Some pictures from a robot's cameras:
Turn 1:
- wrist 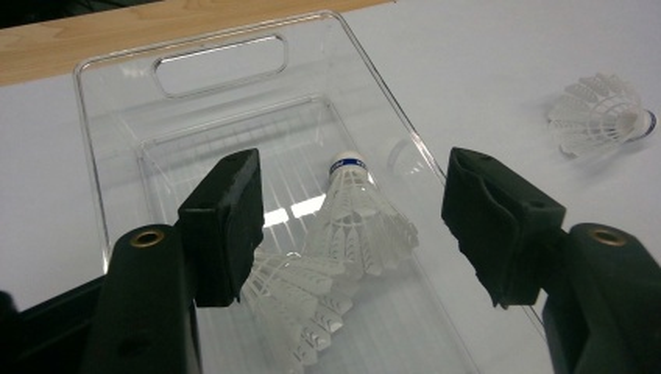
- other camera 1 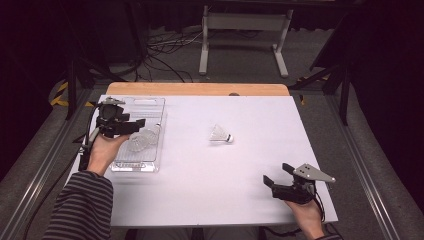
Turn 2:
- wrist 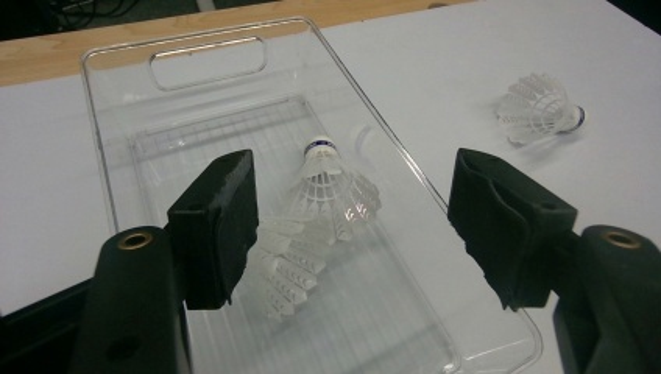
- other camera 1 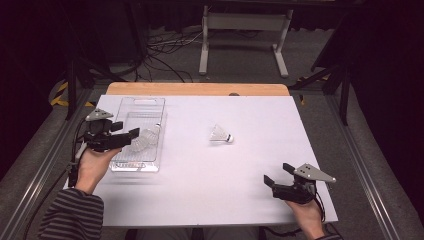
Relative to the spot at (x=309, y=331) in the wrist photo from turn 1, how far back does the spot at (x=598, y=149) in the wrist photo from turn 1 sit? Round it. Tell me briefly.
0.09 m more distance.

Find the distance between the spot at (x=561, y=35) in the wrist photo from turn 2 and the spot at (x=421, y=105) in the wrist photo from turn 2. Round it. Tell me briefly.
It comes to 0.27 m.

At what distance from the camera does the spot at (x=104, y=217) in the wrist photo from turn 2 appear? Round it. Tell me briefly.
0.23 m, roughly.

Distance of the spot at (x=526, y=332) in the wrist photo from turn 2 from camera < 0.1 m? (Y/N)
N.

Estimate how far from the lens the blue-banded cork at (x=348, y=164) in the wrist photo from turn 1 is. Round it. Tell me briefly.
0.22 m or so.

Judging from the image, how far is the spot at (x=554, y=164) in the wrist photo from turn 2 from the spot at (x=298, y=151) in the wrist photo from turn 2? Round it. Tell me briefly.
I get 0.24 m.

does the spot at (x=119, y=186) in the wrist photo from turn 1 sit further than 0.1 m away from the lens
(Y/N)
Y.

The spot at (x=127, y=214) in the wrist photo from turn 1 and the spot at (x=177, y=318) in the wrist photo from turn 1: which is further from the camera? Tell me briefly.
That's the spot at (x=127, y=214) in the wrist photo from turn 1.

